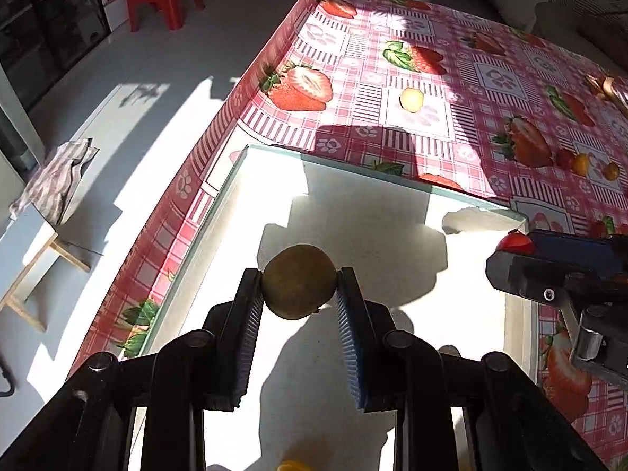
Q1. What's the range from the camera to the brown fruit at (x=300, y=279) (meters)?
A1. Maybe 0.107 m.

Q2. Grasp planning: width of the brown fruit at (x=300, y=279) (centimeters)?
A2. That'd be about 2.8 cm.

